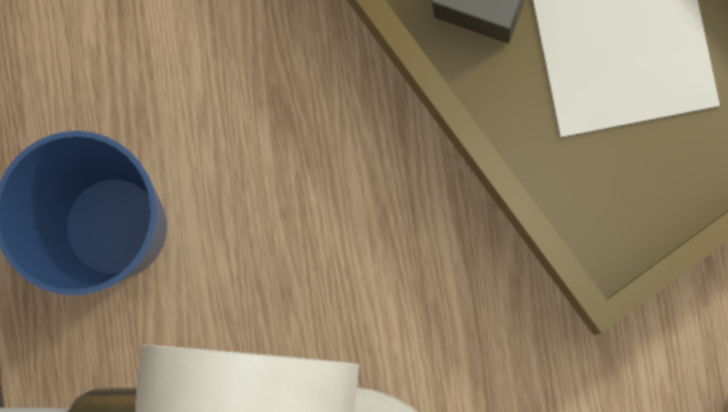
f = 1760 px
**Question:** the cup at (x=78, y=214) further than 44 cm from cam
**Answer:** Yes.

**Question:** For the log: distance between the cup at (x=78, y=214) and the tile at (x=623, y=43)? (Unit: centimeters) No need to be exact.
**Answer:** About 32 cm.

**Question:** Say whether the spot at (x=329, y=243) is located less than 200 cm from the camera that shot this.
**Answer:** Yes.

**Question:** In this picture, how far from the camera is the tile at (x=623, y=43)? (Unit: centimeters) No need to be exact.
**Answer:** About 97 cm.

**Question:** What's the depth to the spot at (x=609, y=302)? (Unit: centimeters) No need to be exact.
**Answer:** About 89 cm.

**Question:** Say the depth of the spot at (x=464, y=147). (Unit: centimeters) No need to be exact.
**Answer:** About 91 cm.

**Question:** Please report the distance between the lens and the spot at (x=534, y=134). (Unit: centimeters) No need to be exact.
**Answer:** About 98 cm.

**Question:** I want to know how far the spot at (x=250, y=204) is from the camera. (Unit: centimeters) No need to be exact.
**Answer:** About 99 cm.

